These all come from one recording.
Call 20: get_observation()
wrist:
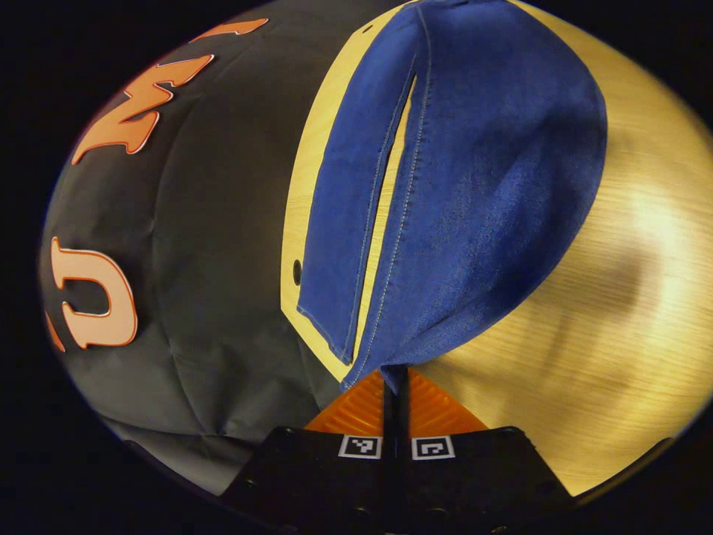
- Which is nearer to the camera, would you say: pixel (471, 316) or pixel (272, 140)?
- Pixel (471, 316)
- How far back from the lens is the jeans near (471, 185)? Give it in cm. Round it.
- 10 cm
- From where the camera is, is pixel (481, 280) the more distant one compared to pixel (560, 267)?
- Yes
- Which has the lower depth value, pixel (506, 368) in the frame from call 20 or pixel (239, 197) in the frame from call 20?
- Pixel (506, 368) in the frame from call 20
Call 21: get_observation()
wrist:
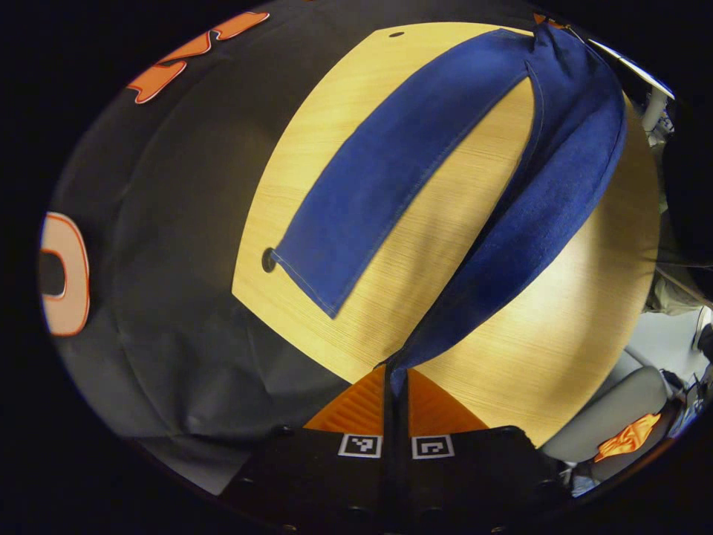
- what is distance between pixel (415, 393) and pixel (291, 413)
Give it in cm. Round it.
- 68 cm
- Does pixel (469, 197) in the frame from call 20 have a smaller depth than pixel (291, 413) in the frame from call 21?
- Yes
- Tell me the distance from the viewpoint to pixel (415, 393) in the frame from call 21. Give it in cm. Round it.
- 10 cm
